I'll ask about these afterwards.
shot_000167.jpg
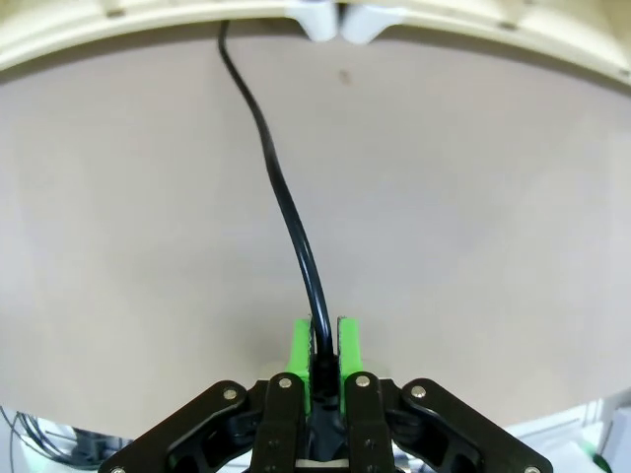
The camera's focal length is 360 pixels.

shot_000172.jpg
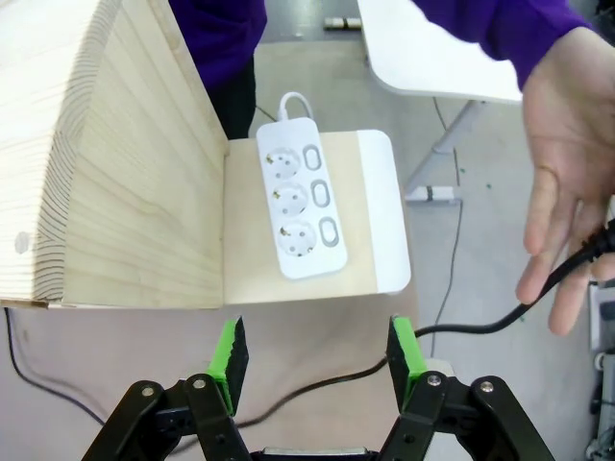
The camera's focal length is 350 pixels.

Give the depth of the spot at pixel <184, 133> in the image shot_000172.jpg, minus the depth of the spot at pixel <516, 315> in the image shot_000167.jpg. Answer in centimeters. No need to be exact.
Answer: -6 cm
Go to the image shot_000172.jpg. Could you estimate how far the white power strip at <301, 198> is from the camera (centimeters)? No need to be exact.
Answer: 36 cm
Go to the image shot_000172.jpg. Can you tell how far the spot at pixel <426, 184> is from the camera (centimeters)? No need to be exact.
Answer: 142 cm
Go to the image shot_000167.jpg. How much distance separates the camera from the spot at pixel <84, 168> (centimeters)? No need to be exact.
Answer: 30 cm
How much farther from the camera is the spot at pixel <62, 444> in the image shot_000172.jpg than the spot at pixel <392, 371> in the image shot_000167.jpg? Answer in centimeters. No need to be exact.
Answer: 7 cm
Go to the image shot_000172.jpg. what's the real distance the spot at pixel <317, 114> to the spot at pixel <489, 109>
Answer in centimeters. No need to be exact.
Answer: 89 cm
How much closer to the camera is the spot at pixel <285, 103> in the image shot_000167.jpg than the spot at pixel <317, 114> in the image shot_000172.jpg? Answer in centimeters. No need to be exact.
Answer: 119 cm
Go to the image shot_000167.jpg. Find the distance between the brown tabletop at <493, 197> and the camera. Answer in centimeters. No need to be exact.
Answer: 32 cm
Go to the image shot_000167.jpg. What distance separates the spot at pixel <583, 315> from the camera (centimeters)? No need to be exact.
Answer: 32 cm
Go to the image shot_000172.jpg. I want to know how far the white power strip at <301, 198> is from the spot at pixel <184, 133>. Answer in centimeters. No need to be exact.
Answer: 14 cm
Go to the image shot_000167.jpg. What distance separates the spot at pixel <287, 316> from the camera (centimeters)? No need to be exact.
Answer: 30 cm
